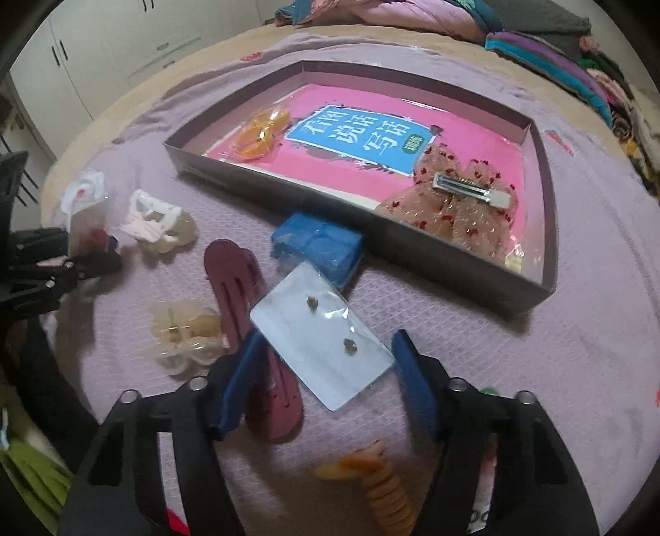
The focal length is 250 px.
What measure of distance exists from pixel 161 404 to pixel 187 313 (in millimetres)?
59

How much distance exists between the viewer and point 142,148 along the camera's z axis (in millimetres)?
255

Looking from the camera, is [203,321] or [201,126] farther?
[201,126]

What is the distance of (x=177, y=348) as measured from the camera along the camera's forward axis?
0.107m

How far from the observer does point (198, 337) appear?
11.4 cm

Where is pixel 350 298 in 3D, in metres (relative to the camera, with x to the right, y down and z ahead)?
(0.011, 0.014, 0.129)

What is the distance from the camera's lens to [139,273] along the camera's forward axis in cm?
15.3

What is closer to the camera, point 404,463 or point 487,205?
point 404,463

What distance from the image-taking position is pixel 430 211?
0.426 ft

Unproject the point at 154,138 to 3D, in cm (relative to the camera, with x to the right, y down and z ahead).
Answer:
(-25.0, -19.1, 26.4)

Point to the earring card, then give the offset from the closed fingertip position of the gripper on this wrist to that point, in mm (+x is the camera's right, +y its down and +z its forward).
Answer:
(320, 334), offset (-5, -7, -15)

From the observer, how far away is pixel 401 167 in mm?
175

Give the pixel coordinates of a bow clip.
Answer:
[458, 202]

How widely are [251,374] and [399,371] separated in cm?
6.7

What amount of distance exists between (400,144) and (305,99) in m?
0.148

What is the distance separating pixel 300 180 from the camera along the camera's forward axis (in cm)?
17.7

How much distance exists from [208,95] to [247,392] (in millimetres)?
411

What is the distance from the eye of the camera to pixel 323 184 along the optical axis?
0.566 feet

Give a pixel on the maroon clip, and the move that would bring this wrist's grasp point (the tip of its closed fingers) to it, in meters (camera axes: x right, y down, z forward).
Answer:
[243,313], offset (-0.044, -0.015, -0.006)

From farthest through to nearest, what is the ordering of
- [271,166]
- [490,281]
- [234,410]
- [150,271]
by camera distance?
[271,166]
[150,271]
[490,281]
[234,410]
